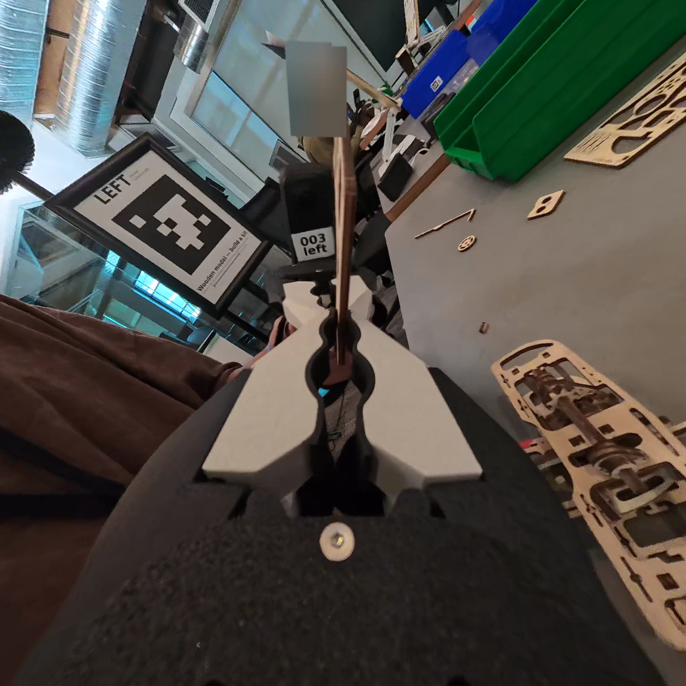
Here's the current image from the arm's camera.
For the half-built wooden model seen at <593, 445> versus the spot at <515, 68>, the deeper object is the spot at <515, 68>.
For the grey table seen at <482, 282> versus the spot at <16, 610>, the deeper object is the grey table seen at <482, 282>.
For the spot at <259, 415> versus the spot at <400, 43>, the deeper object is the spot at <400, 43>.
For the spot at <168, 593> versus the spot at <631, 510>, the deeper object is the spot at <631, 510>.
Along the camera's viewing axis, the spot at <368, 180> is 163 centimetres out.
